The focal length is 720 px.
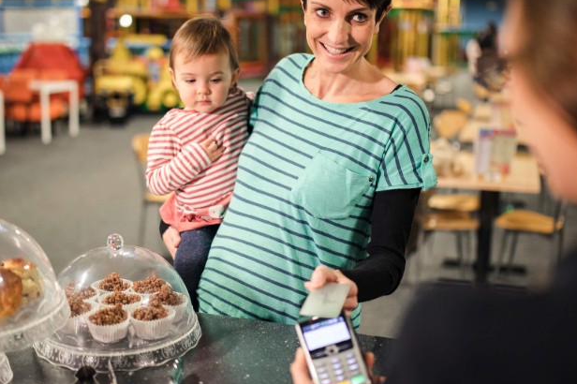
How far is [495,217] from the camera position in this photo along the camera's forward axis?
5.71 meters

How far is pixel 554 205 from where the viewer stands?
23.5 feet

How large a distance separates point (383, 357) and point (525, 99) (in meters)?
0.90

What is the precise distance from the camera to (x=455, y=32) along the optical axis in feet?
103

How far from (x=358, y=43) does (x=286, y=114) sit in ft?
0.82

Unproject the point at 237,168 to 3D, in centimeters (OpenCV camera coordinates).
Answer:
(-13, -6, 185)

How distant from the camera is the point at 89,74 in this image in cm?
1374

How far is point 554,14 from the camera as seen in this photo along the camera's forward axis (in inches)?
22.4

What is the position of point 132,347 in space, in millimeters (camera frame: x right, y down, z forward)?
(-309, 308, 1421)

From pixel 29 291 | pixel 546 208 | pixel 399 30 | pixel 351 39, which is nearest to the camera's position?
pixel 29 291

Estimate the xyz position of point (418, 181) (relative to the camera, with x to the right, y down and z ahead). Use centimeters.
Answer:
(28, -2, 156)

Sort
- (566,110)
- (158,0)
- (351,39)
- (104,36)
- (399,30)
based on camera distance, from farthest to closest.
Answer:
(399,30) > (158,0) > (104,36) > (351,39) > (566,110)

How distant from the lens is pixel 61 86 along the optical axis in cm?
1082

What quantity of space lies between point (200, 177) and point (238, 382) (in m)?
0.76

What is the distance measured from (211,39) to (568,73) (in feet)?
4.74

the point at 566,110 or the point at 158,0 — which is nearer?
the point at 566,110

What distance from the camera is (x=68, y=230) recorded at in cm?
590

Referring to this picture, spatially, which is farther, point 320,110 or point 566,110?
point 320,110

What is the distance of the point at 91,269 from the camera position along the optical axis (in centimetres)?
160

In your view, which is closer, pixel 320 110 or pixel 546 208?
pixel 320 110

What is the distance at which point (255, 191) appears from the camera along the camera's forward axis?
1697 mm

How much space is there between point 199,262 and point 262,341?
1.48 ft

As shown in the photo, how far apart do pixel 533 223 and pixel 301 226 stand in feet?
11.8
